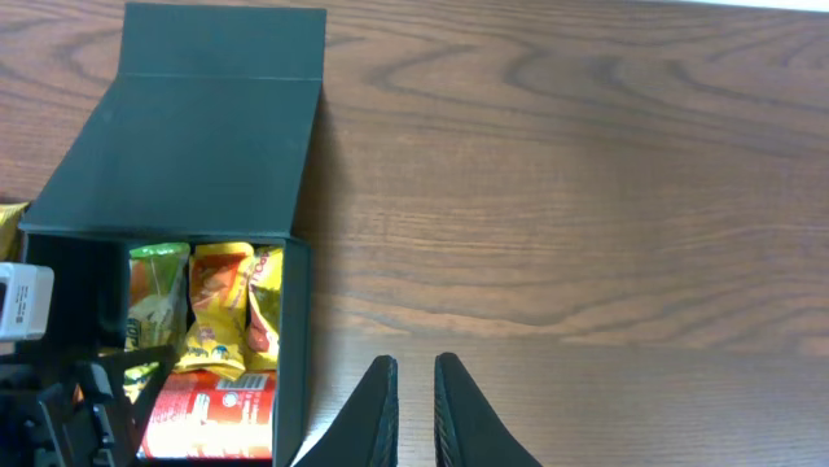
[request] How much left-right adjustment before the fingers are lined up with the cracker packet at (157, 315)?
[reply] Left 20.9 centimetres
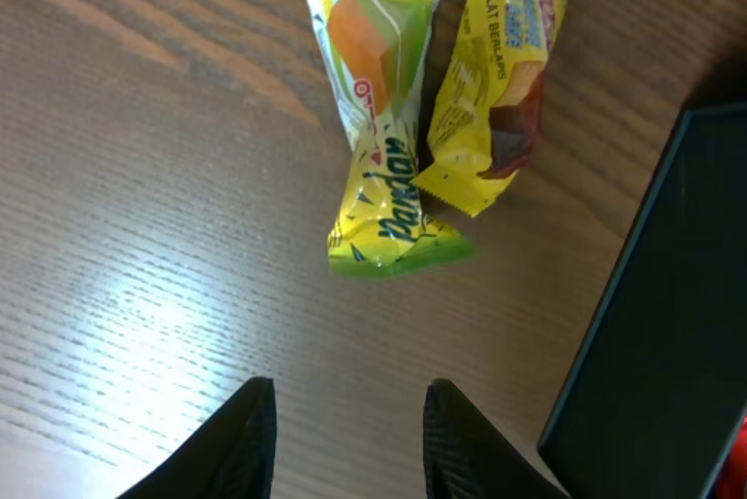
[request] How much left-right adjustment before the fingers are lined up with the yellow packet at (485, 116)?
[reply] Right 5.4 centimetres
